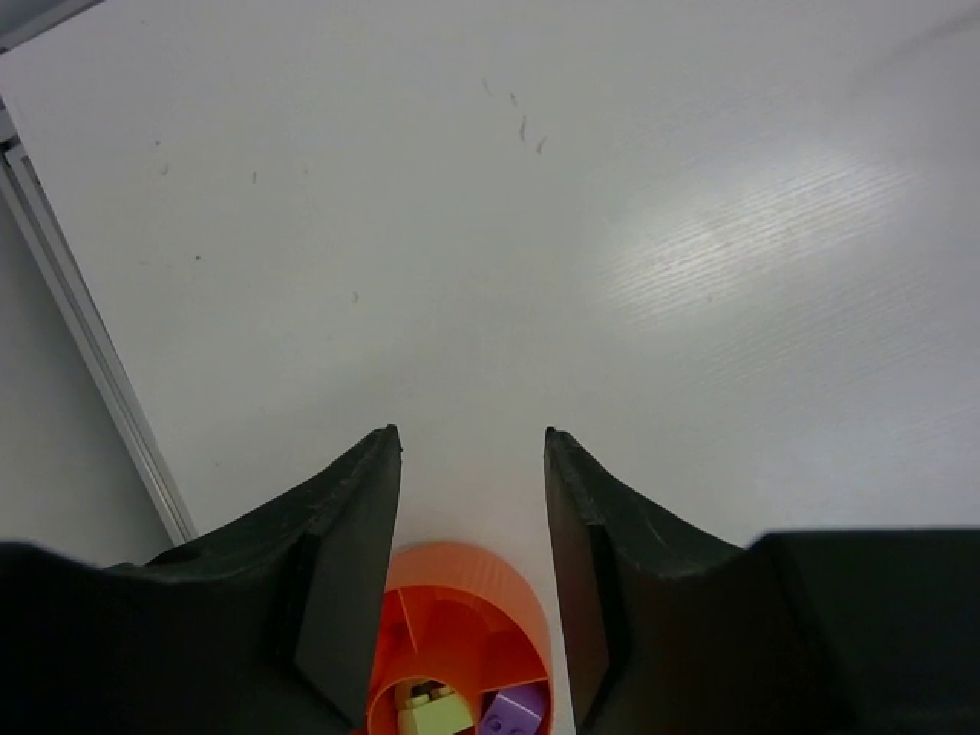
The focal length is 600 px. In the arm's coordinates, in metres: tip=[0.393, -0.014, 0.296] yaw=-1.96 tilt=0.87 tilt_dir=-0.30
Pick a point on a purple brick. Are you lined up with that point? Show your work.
Purple brick: at (513, 709)
Spot straight below the gripper: (528, 389)
Offset right in the picture ≈ -0.007 m
Offset up in the picture ≈ -0.190 m
Picture right, in the arm's axes = (cos(yaw), sin(yaw)) = (cos(-1.96), sin(-1.96)) = (-0.379, -0.925)
Picture up, in the arm's axes = (-sin(yaw), cos(yaw)) = (0.925, -0.379)
Move = offset right · picture right + offset up · picture up = -0.007 · (-0.379, -0.925) + (-0.190) · (0.925, -0.379) = (-0.173, 0.078) m
Goal = tip + move = (0.393, -0.014) + (-0.173, 0.078) = (0.220, 0.064) m
Distance to move = √((-0.173)² + 0.078²) = 0.190 m
Lined up (within 0.02 m)? 0.190 ≥ 0.02, so no
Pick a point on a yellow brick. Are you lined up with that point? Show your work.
Yellow brick: at (432, 712)
Spot straight below the gripper: (528, 389)
Offset right in the picture ≈ -0.049 m
Offset up in the picture ≈ -0.173 m
Picture right, in the arm's axes = (cos(yaw), sin(yaw)) = (cos(-1.96), sin(-1.96)) = (-0.379, -0.925)
Picture up, in the arm's axes = (-sin(yaw), cos(yaw)) = (0.925, -0.379)
Move = offset right · picture right + offset up · picture up = -0.049 · (-0.379, -0.925) + (-0.173) · (0.925, -0.379) = (-0.141, 0.111) m
Goal = tip + move = (0.393, -0.014) + (-0.141, 0.111) = (0.252, 0.097) m
Distance to move = √((-0.141)² + 0.111²) = 0.179 m
Lined up (within 0.02 m)? 0.179 ≥ 0.02, so no
